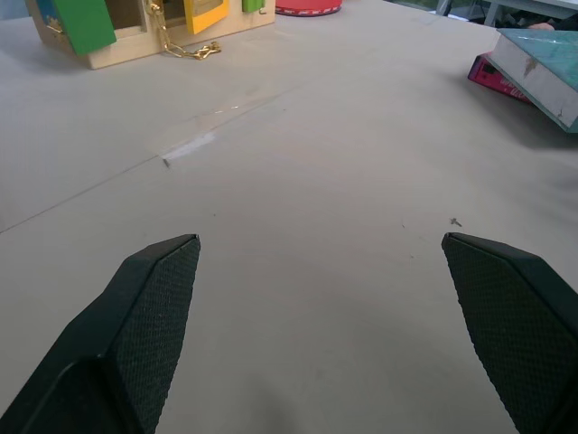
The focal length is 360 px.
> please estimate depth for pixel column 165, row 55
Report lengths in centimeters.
I'd estimate 39.9 centimeters.
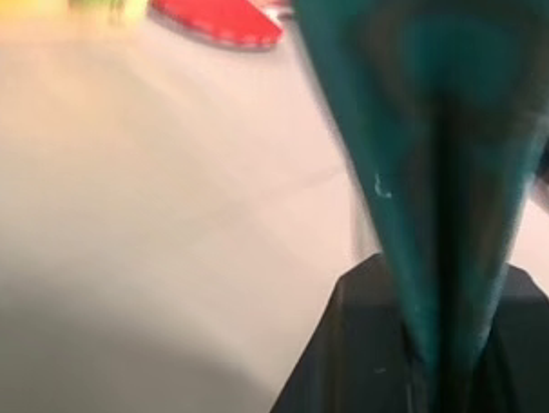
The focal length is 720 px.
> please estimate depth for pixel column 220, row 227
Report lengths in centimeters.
I'd estimate 37.5 centimeters.
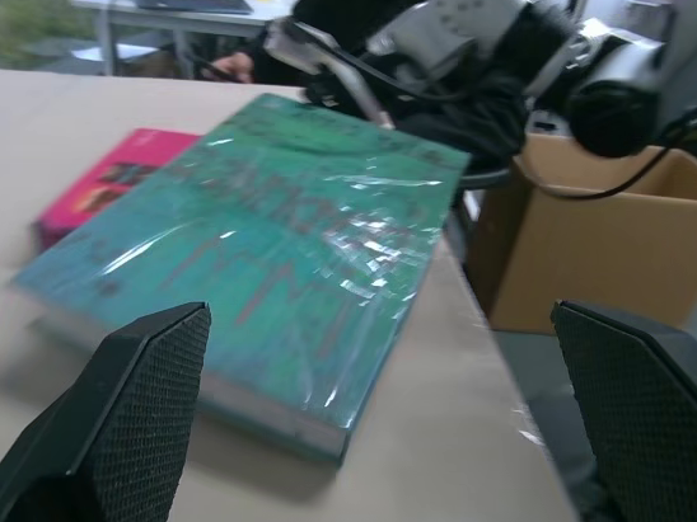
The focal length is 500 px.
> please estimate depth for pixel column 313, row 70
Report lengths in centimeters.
I'd estimate 40.6 centimeters.
